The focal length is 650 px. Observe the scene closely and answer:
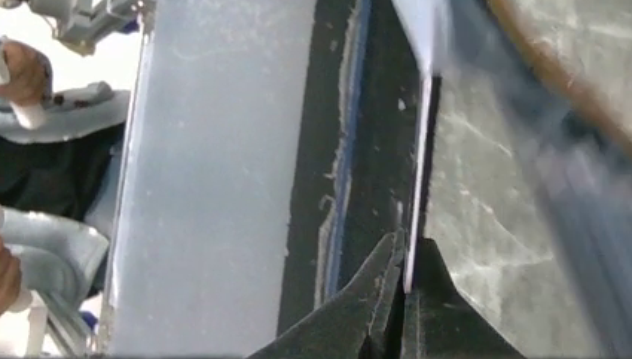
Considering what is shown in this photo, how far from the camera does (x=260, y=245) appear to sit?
0.425m

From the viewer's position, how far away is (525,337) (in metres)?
0.225

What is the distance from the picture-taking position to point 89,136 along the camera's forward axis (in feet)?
3.673

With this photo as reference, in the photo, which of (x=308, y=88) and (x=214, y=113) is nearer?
(x=308, y=88)

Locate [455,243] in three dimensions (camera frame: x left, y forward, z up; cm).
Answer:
(-5.8, 26.4, -2.7)

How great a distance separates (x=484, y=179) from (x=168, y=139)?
0.434m

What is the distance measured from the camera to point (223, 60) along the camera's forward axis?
1.744 feet

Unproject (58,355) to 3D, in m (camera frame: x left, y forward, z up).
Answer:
(0.329, 0.914, -0.229)

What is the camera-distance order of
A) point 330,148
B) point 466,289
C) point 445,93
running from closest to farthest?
point 466,289, point 445,93, point 330,148

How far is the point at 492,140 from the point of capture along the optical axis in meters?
0.252

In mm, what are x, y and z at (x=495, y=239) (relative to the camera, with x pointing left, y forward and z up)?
(-70, 244, -23)

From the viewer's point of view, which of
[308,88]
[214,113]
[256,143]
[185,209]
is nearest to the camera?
[308,88]

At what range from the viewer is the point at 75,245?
1.041 metres

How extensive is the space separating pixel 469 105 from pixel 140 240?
0.478 meters

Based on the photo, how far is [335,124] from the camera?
0.354 m

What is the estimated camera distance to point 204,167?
53.7cm

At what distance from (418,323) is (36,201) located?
1.072m

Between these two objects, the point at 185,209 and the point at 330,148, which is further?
the point at 185,209

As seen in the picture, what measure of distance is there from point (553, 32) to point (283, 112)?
219mm

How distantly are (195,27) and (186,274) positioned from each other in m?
0.223

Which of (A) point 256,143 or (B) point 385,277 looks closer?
(B) point 385,277

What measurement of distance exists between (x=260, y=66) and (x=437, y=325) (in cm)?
39.1

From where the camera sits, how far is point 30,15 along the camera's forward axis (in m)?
1.110
